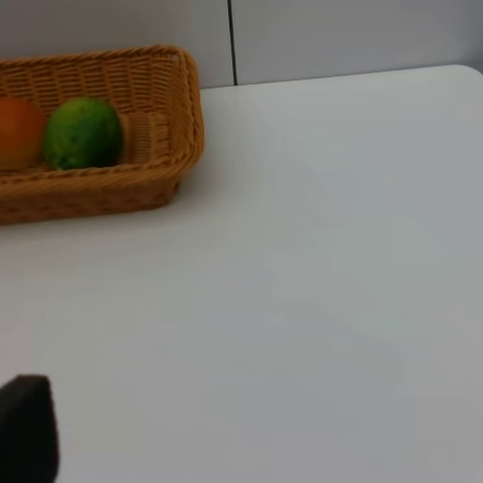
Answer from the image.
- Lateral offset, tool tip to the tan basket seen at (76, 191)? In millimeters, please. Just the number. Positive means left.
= 153
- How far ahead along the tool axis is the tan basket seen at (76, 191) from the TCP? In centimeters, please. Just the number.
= 36.1
